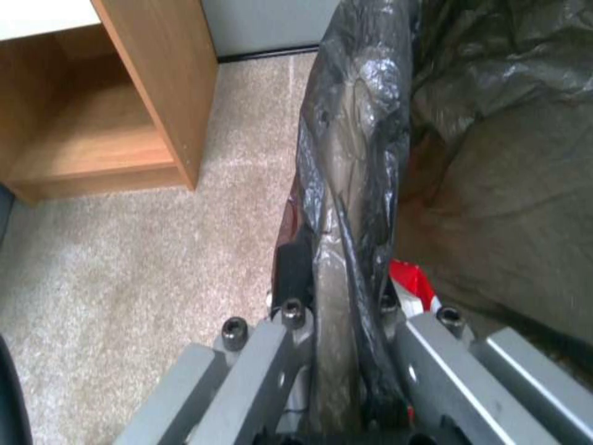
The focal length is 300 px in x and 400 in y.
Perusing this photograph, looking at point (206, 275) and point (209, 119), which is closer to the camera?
point (206, 275)

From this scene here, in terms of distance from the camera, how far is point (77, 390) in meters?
0.506

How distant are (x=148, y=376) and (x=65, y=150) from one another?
0.437m

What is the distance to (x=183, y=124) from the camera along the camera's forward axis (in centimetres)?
61.0

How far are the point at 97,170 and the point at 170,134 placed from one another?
194 mm

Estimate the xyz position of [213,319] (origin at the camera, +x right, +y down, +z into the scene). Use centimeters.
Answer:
(-14.8, 12.2, 53.5)

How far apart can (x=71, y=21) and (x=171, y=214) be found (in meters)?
0.314

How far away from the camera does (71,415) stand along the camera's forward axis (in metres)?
0.489

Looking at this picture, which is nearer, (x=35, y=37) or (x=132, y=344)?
(x=132, y=344)

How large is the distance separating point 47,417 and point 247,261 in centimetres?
37.5

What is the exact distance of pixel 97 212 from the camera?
66.2 centimetres

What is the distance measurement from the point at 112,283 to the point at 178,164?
0.216m

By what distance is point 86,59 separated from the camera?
2.590 ft

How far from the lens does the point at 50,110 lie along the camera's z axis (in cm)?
71.9

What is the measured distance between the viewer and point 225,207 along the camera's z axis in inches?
24.82

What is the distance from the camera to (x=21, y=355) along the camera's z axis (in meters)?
0.538

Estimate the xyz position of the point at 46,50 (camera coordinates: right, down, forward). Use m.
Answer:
(-0.622, -0.328, 0.740)

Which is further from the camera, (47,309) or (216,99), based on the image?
(216,99)

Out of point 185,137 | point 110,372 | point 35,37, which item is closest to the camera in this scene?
point 110,372

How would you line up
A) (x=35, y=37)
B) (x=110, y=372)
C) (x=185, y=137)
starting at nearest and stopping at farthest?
1. (x=110, y=372)
2. (x=185, y=137)
3. (x=35, y=37)

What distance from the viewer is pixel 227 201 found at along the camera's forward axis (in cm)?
63.6

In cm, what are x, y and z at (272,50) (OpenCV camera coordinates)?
(-6.7, -35.4, 80.4)

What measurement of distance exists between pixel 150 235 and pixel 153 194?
81 mm
